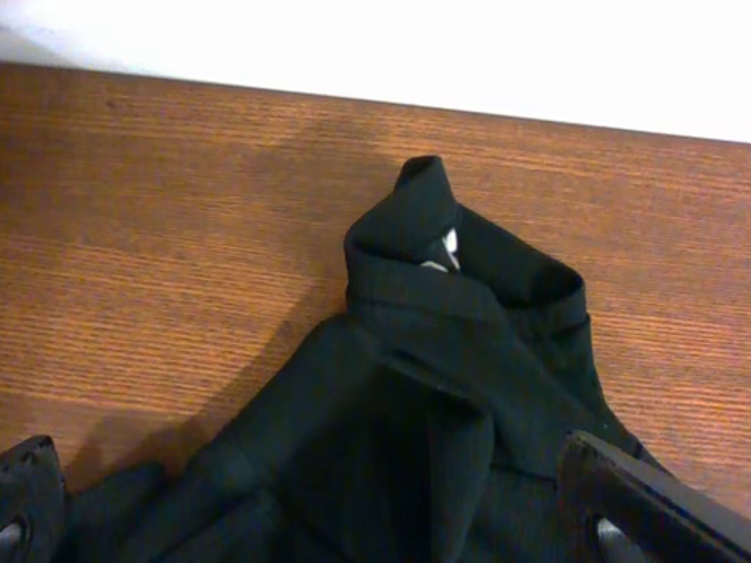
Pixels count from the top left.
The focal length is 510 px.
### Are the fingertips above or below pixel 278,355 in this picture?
below

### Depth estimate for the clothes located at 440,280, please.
~204 millimetres

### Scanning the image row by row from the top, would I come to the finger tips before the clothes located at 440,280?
no

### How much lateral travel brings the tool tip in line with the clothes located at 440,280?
right: 51 millimetres

